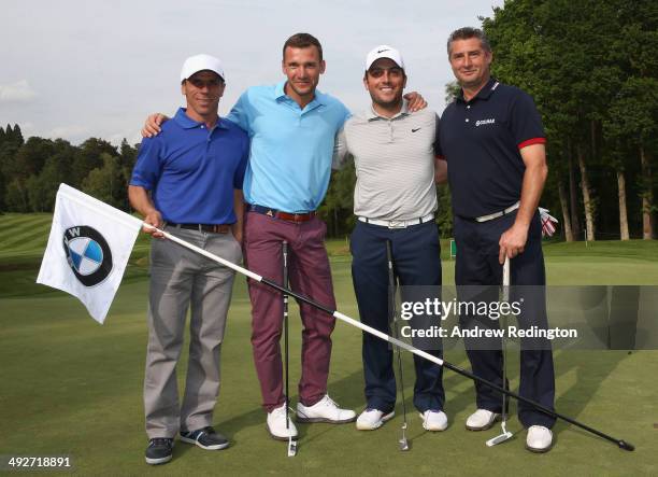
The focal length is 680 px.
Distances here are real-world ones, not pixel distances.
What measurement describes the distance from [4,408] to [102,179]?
77567mm

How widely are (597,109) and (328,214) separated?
34.3 m

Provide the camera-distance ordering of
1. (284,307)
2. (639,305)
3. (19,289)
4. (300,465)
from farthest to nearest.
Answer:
(19,289) > (639,305) > (284,307) > (300,465)

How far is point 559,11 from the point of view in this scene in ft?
103

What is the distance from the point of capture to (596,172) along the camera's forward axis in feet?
141

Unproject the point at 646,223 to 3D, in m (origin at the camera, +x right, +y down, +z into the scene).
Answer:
(14.97, -0.71, 32.16)

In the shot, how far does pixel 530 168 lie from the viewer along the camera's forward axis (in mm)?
4082

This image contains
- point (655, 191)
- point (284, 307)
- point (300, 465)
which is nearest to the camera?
point (300, 465)

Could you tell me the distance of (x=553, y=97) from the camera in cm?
3228

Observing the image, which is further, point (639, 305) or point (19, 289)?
point (19, 289)

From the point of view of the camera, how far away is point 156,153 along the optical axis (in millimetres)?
4113

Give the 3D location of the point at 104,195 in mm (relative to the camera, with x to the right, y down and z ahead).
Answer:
(-24579, -4715, 74812)

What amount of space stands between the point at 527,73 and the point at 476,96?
29381 mm

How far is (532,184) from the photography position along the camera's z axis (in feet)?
13.4

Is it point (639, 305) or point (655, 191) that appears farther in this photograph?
point (655, 191)

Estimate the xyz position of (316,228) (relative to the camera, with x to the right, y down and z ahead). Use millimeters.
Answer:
(-83, -65, 4594)

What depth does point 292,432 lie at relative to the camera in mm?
3949

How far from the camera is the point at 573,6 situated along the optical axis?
102ft

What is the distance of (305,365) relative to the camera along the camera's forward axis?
15.7ft

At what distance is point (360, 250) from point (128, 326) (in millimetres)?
4169

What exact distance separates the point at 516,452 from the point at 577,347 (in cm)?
310

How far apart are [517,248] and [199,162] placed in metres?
1.98

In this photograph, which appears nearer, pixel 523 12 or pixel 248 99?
pixel 248 99
